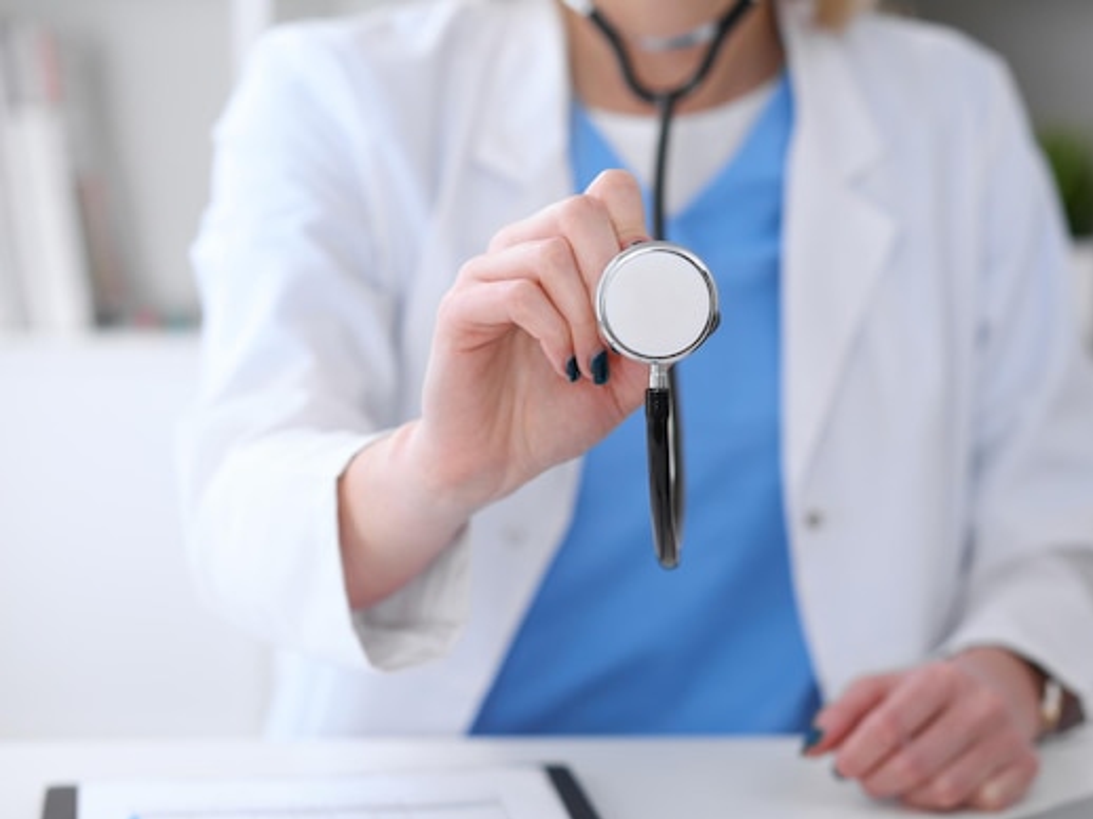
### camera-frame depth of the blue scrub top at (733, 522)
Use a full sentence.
The distance from the camera to the blue scrub top at (733, 522) comes out to 1.39 m.

